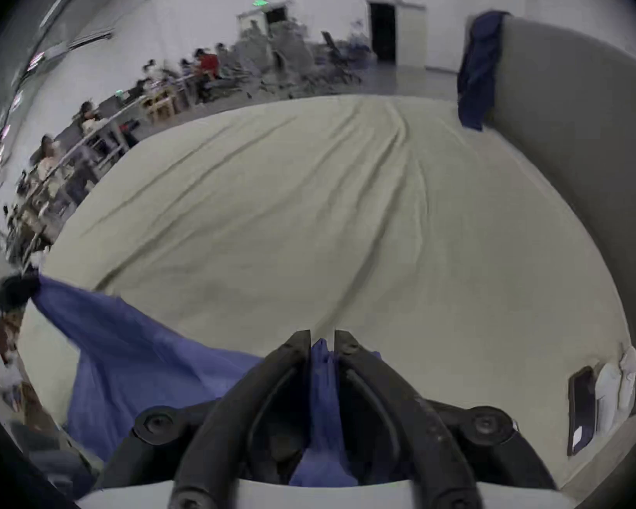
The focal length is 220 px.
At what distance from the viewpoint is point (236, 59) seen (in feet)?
10.88

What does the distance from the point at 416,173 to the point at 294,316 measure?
0.40 metres

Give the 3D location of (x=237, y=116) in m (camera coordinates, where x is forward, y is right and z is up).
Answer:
(0.855, -0.385, 0.639)

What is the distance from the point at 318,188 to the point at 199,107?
15.833 ft

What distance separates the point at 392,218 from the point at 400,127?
0.44m

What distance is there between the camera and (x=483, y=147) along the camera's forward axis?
51.6cm

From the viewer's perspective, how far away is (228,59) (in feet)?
9.99

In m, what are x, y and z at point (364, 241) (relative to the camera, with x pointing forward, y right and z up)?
(0.349, 0.075, 0.021)

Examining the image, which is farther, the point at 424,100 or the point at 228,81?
the point at 228,81

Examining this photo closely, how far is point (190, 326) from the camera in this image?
0.951 feet

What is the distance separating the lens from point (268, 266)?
1.117 feet

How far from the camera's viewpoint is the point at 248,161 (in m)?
0.55

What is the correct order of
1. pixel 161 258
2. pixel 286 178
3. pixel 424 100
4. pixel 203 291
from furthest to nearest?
pixel 424 100
pixel 286 178
pixel 161 258
pixel 203 291

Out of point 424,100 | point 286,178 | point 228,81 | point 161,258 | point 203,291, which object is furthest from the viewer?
point 228,81

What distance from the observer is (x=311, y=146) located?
55.8 cm

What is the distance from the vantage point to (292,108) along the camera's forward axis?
2.672ft

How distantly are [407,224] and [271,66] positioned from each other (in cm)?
389.7

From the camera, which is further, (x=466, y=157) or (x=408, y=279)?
(x=466, y=157)

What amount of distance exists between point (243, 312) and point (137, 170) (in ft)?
2.90

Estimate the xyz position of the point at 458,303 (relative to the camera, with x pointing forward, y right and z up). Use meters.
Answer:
(0.267, 0.197, -0.073)

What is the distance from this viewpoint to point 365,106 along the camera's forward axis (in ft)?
2.48

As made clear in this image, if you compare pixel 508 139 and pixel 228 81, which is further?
pixel 228 81

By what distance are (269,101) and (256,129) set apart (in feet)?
8.81
